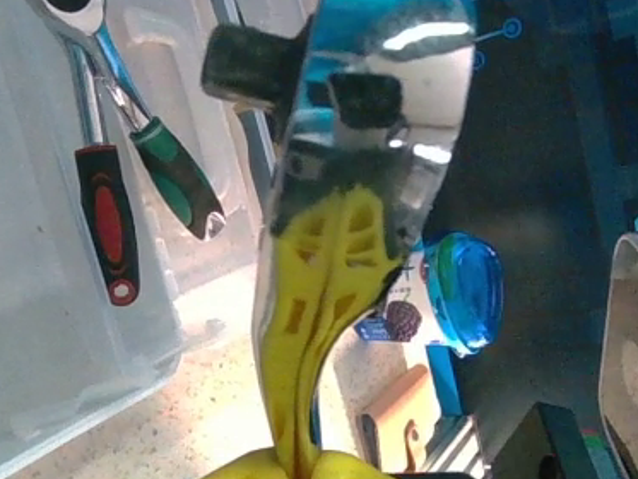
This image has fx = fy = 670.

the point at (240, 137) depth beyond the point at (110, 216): 209 mm
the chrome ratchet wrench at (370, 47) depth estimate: 70 mm
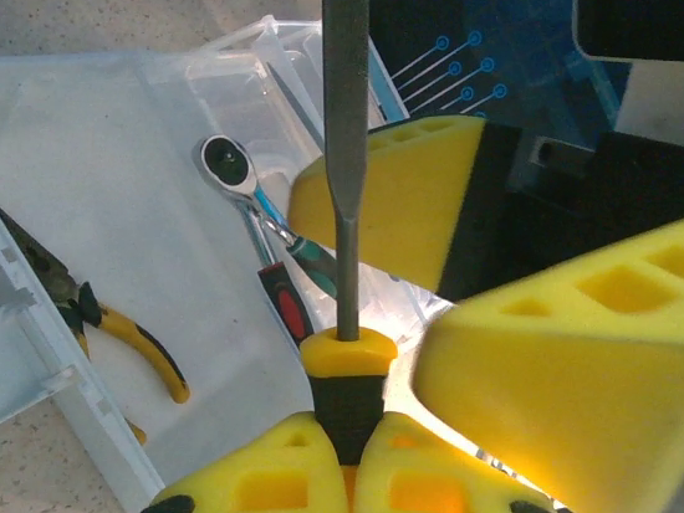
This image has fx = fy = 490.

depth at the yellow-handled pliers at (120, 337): 296 mm
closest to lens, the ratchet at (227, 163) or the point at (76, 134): the ratchet at (227, 163)
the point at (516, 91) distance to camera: 618 mm
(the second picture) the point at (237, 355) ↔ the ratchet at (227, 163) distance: 154 mm
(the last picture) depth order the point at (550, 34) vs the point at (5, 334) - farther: the point at (550, 34)
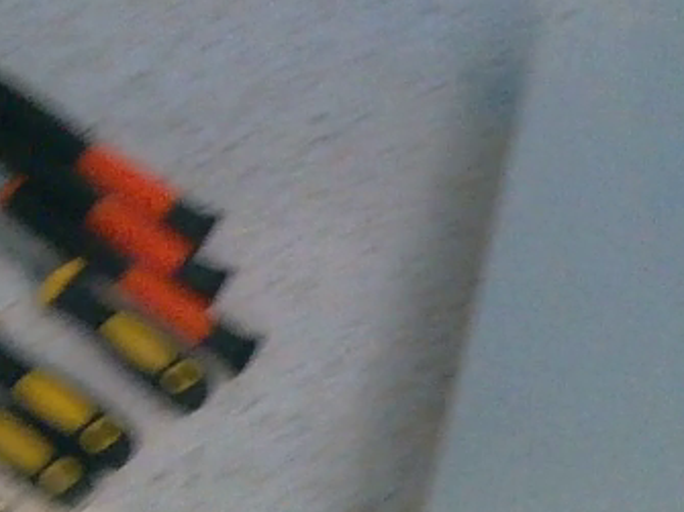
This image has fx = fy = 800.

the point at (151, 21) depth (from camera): 284 mm
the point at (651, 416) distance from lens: 197 mm
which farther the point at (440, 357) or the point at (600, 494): the point at (440, 357)
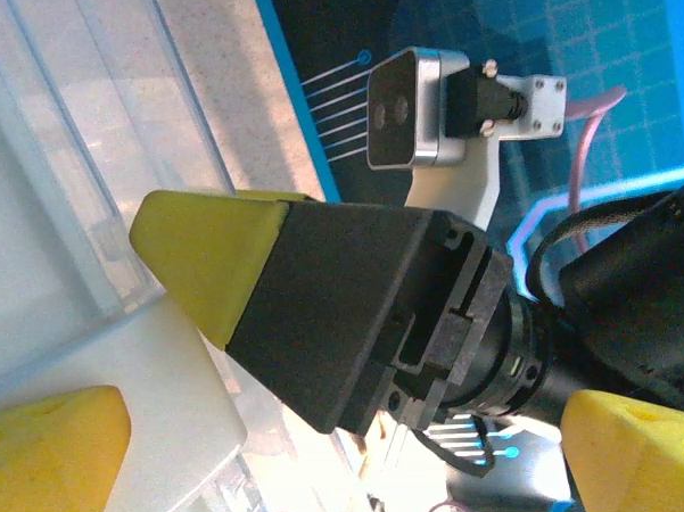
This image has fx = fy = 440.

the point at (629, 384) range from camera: 165 mm
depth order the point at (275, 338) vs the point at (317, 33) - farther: the point at (317, 33)
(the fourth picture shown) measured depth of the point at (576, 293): 166 mm
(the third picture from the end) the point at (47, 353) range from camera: 219 mm
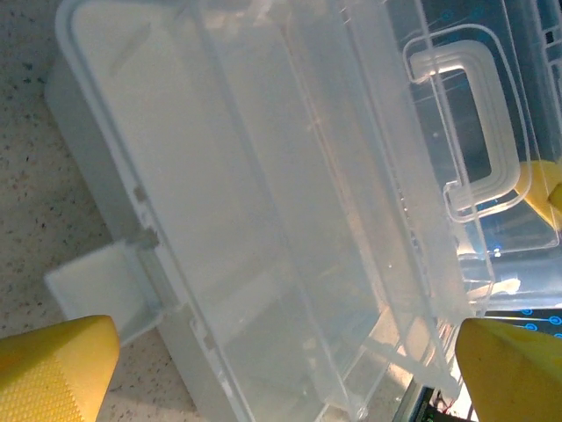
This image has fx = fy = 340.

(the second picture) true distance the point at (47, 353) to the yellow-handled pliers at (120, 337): 78 mm
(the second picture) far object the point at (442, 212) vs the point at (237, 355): the point at (237, 355)
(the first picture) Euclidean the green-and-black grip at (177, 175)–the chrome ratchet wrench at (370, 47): 245 mm
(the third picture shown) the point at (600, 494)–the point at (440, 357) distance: 100 mm
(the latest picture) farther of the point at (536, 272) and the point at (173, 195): the point at (536, 272)
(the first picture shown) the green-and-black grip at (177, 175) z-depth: 304 mm
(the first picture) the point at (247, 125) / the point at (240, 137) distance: 176 mm
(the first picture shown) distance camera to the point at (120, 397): 287 mm
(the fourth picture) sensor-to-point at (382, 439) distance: 580 mm
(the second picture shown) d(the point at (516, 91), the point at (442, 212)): 541 mm
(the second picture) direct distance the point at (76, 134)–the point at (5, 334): 157 mm
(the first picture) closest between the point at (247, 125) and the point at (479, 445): the point at (247, 125)
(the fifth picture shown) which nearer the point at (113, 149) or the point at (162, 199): the point at (113, 149)
